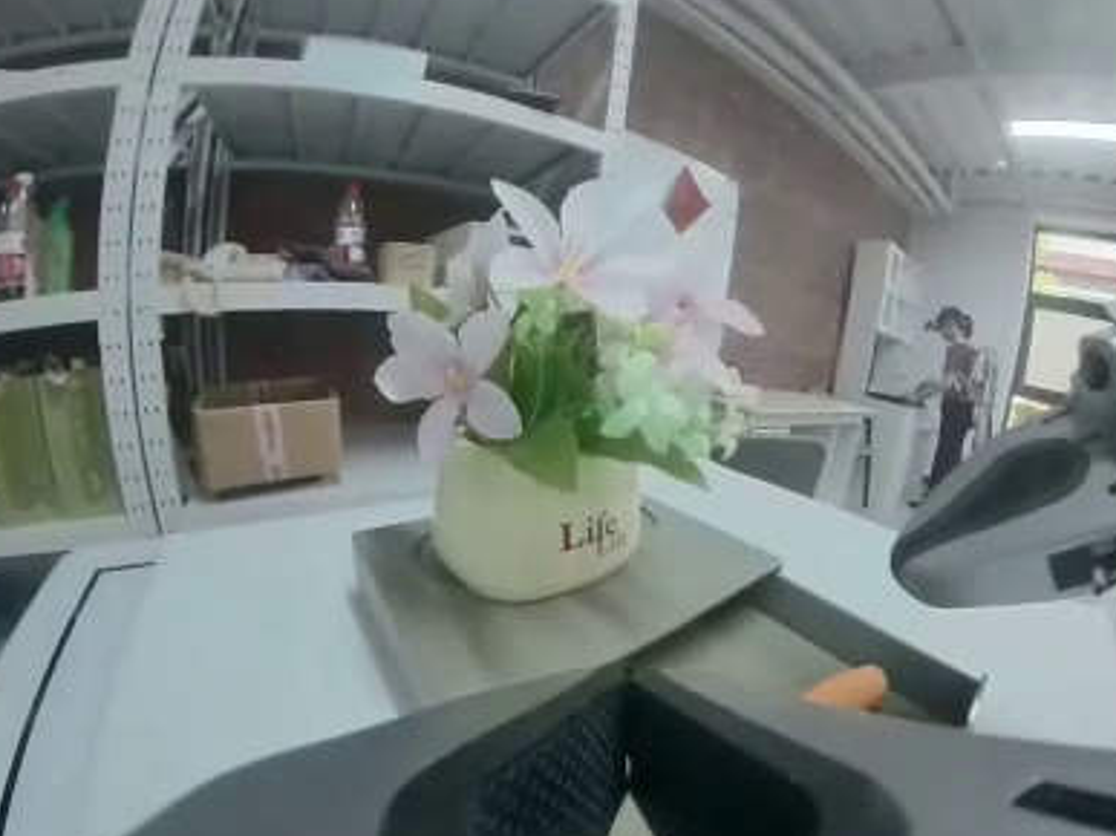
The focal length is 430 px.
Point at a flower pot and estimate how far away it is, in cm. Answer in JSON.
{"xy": [511, 540], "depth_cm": 20.8}
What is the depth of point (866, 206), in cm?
284.2
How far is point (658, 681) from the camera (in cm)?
10.1
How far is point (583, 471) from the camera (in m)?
0.218
